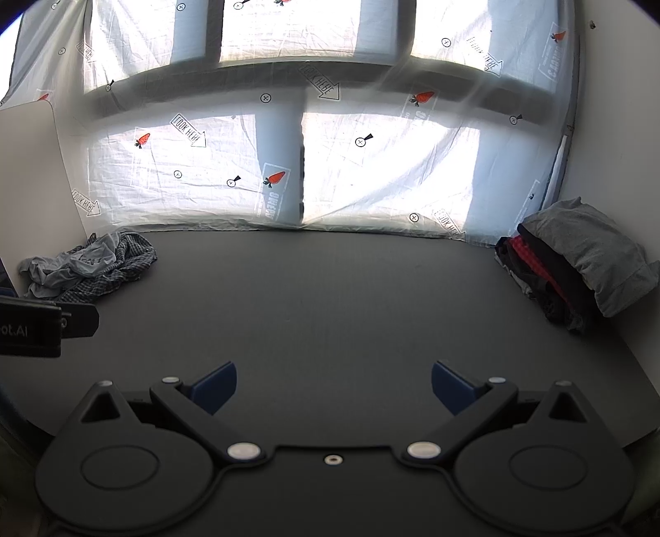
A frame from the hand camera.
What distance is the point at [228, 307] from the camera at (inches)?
24.1 inches.
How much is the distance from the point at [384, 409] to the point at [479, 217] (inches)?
29.3 inches.
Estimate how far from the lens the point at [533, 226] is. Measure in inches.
25.1 inches.
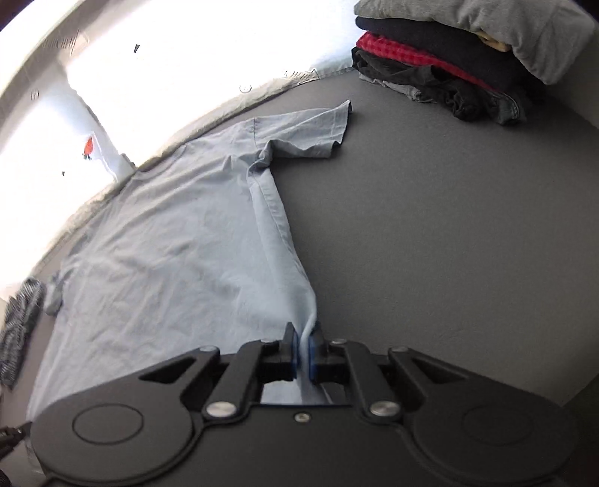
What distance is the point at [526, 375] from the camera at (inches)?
5.9 inches.
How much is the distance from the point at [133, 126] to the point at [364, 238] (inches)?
25.0 inches.
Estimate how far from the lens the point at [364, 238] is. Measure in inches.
10.8 inches.
